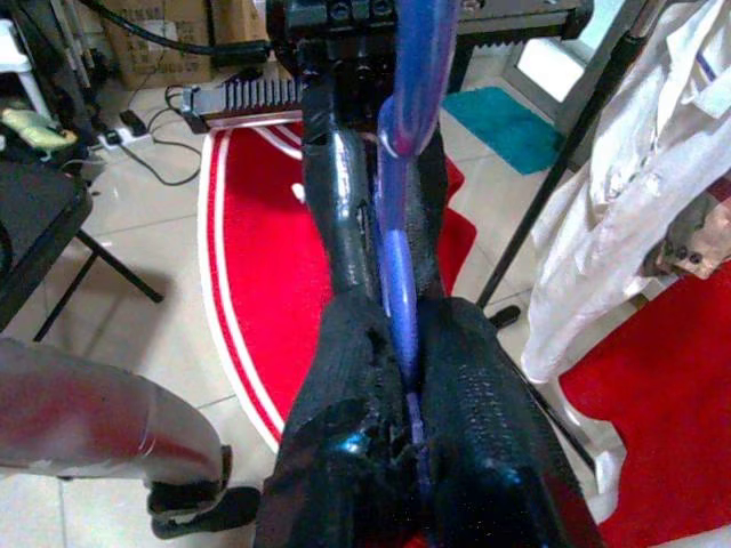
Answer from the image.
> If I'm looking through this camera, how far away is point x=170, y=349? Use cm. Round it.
98cm
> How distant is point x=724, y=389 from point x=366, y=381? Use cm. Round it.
67cm
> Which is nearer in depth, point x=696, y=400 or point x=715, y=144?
Point x=715, y=144
